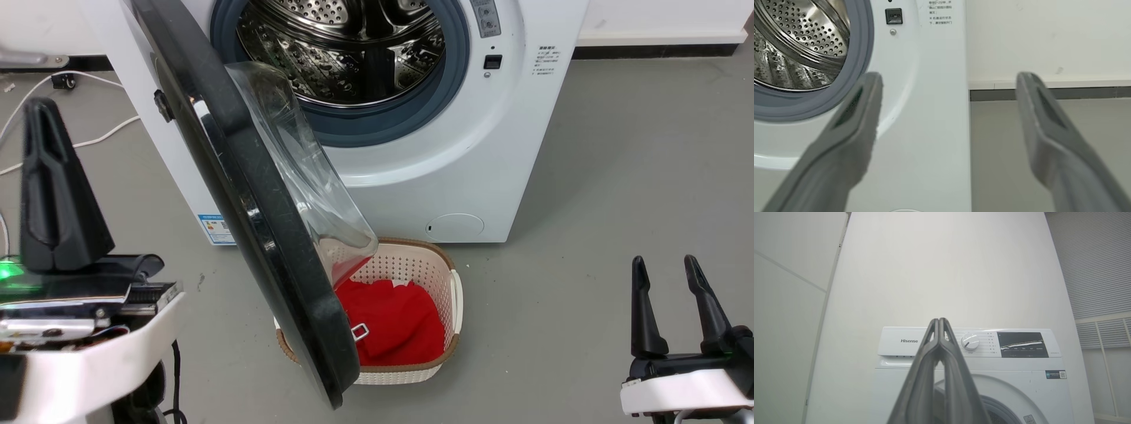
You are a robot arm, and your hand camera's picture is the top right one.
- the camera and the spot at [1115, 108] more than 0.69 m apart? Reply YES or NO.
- YES
